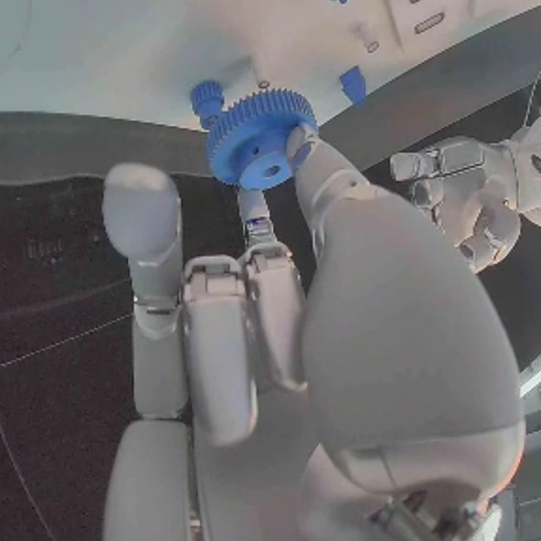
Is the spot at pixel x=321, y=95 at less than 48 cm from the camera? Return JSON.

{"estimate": true}

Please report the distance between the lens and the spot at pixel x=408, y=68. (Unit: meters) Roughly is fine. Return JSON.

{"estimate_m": 0.20}

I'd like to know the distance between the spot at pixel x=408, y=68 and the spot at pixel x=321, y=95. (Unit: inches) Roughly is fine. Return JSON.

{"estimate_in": 4}

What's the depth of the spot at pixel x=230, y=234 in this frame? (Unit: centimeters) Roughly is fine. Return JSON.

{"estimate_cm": 75}

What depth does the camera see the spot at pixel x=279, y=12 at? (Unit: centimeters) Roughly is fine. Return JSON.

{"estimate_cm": 11}

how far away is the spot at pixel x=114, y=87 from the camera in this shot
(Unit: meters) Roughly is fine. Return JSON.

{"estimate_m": 0.12}

